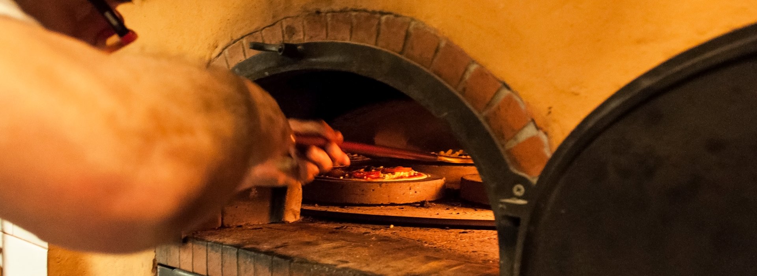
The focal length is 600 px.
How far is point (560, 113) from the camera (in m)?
0.87
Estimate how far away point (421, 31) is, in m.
0.96
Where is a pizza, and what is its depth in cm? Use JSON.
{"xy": [375, 174], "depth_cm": 148.4}
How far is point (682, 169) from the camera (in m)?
0.75
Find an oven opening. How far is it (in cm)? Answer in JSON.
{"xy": [388, 197], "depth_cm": 144.8}
